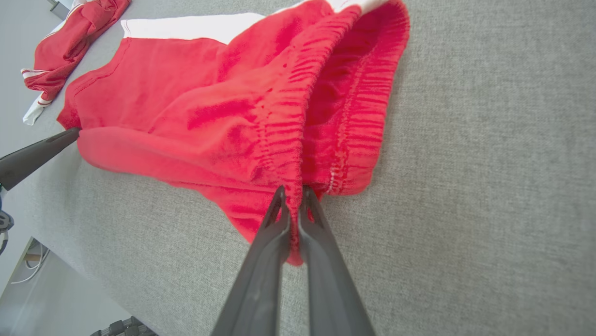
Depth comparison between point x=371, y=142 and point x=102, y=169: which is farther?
Point x=102, y=169
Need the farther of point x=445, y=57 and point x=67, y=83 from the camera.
Point x=67, y=83
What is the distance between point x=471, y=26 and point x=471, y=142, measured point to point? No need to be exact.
Roughly 0.07 m
